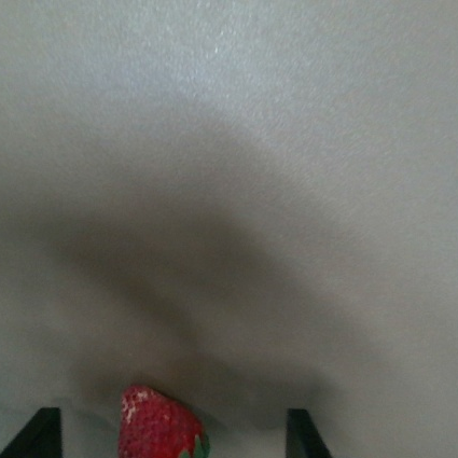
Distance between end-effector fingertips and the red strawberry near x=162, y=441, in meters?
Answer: 0.026 m
